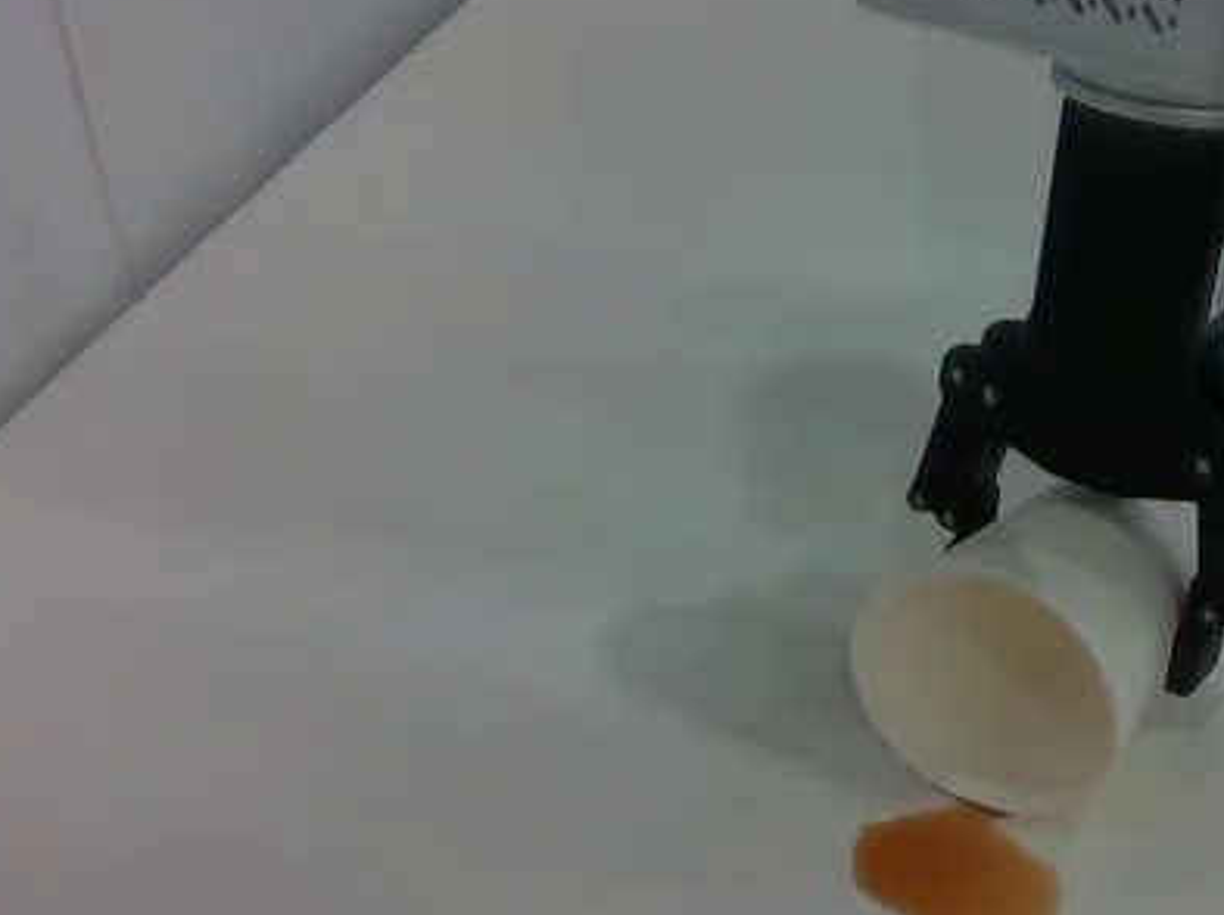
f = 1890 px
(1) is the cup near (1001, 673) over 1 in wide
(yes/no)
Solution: Yes.
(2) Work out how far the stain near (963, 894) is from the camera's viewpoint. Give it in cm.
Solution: Around 46.3 cm.
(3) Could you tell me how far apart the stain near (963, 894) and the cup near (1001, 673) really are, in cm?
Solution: Around 5.5 cm.
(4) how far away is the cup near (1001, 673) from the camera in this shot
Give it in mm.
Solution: Around 461 mm.
